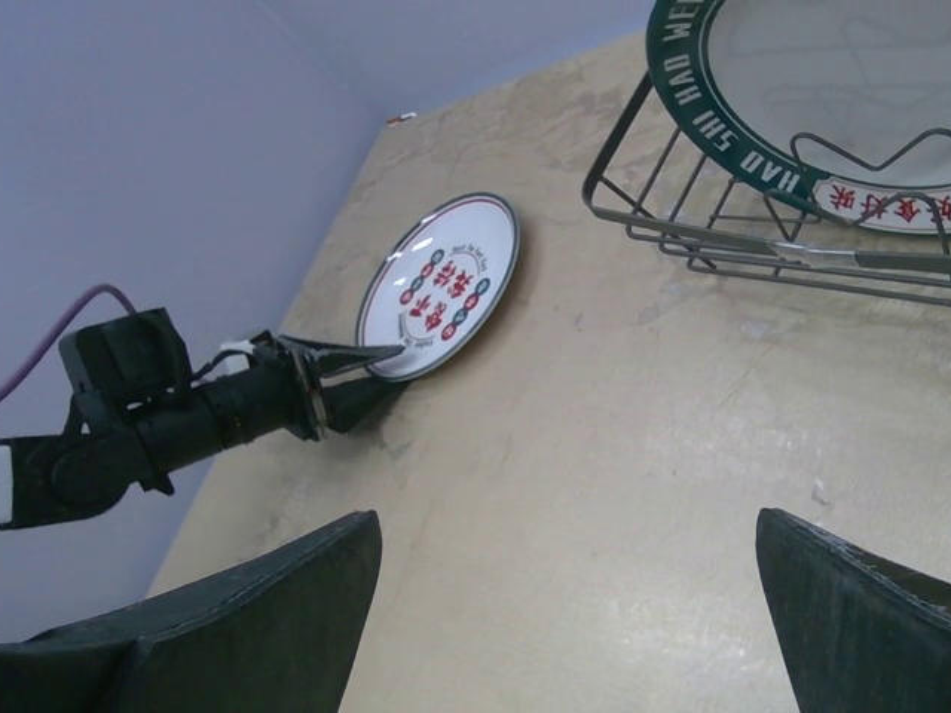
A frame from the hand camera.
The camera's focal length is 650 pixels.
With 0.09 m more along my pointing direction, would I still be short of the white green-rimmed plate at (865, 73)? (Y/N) Y
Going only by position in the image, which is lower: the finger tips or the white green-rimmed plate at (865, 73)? In the image, the finger tips appear lower than the white green-rimmed plate at (865, 73).
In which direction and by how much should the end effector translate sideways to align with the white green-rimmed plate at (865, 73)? Close to 0.133 m right.
